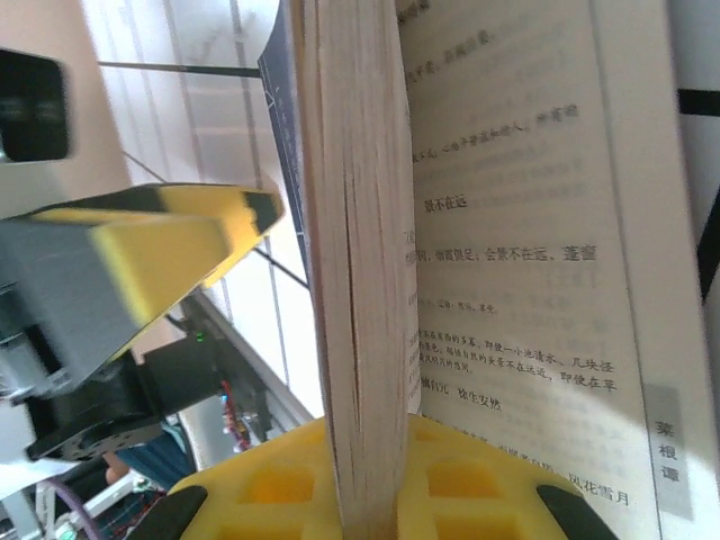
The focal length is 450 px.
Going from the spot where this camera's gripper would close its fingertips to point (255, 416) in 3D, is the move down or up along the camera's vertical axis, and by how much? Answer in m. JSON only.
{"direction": "down", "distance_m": 0.087}

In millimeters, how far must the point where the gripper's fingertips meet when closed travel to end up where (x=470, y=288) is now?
54

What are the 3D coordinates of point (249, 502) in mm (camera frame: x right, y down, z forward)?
(-16, 33, 64)

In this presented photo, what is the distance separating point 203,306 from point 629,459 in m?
0.399

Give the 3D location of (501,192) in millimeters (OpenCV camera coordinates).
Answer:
(35, -20, 109)

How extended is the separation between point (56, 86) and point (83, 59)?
16.58 inches

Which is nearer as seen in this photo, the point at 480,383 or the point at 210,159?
the point at 480,383

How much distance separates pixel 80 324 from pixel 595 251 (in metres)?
0.154

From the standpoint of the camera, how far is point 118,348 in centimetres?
14.8

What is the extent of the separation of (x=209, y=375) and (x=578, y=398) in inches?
14.32

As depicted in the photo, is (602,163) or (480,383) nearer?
(602,163)

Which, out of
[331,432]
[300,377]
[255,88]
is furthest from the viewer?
[300,377]

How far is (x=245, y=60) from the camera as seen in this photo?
8.11 inches

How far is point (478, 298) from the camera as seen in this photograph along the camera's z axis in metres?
0.125

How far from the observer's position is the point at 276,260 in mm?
253

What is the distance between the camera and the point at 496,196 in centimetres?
11.0

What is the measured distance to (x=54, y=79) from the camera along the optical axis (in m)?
0.186

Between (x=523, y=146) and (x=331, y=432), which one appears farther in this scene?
(x=523, y=146)

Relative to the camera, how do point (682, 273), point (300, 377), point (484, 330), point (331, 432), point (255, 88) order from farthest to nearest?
point (300, 377) → point (255, 88) → point (484, 330) → point (682, 273) → point (331, 432)

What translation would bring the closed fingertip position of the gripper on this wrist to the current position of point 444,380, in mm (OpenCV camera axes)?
(26, 0, 53)

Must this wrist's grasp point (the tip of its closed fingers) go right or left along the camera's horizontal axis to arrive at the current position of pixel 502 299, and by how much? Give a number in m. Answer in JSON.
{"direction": "right", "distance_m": 0.036}

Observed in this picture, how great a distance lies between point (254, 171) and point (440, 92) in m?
0.145

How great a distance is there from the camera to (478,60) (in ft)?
0.337

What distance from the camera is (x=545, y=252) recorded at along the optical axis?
0.341 feet

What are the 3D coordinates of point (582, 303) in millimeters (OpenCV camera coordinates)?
(51, 6, 101)

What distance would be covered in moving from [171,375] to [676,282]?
1.282 feet

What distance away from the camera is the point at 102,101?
0.542 m
